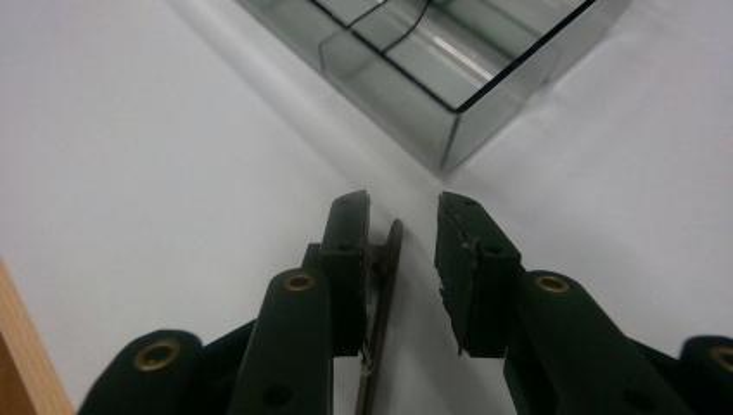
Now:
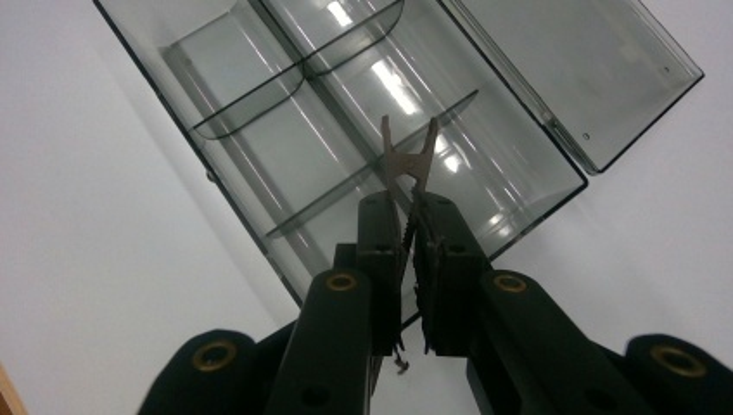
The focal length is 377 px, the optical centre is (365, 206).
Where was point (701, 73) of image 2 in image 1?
out of view
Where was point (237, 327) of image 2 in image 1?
[291, 189]
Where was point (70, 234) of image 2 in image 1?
[91, 119]
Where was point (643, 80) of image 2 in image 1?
out of view
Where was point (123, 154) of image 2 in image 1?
[153, 42]
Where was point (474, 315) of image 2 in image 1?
on the gripper
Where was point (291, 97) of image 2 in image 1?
out of view
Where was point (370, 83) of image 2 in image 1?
out of view
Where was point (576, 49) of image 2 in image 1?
out of view
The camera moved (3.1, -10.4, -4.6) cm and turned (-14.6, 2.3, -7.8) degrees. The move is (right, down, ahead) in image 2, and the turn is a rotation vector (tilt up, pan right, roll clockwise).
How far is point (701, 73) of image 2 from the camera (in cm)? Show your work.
Match in image 1: out of view, so can't triangulate
Depth ≈ 21.3 cm
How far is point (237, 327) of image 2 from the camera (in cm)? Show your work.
Match in image 1: (291, 189)
Lens distortion: small
Corrected for the turn = (291, 189) rotated by (14.6, -2.3, 7.8) degrees = (281, 77)
Parallax in y = 77 - 327 = -250 px
Pixels from centre = 77 - 206 = -129 px
Depth = (focal length * move down - pixels from centre * move ahead) / parallax = (377 * (-10.4) - (-129) * (-4.6)) / (-250) = (-3920.8 - 593.4) / (-250) = -4514.2 / (-250) = 18.1 cm
